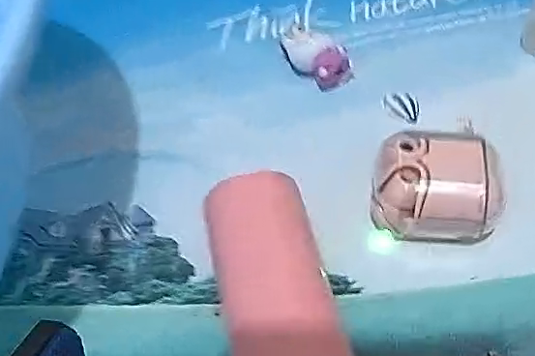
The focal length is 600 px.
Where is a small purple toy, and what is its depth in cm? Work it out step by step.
Position in the image: (319, 64)
Edges: (282, 35), (350, 79)
Size in pixels = sqrt((350 - 282)**2 + (79 - 35)**2) = 81 px
True size ~ 3.7 cm
Depth = focal length * true size / size in pixels = 600 * 3.7 / 81 = 27.4 cm
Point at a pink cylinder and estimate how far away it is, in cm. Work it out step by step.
Position in the image: (285, 300)
Edges: (225, 321), (333, 294)
Size in pixels = sqrt((333 - 225)**2 + (321 - 294)**2) = 111 px
True size ~ 3.4 cm
Depth = focal length * true size / size in pixels = 600 * 3.4 / 111 = 18.4 cm
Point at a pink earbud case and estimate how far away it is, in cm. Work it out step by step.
Position in the image: (434, 190)
Edges: (372, 186), (500, 188)
Size in pixels = sqrt((500 - 372)**2 + (188 - 186)**2) = 128 px
True size ~ 4.6 cm
Depth = focal length * true size / size in pixels = 600 * 4.6 / 128 = 21.6 cm
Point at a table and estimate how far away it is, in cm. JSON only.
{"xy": [160, 98], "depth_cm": 27.2}
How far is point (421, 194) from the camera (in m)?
0.205
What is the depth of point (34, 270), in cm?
20.9
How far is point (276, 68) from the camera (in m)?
0.286
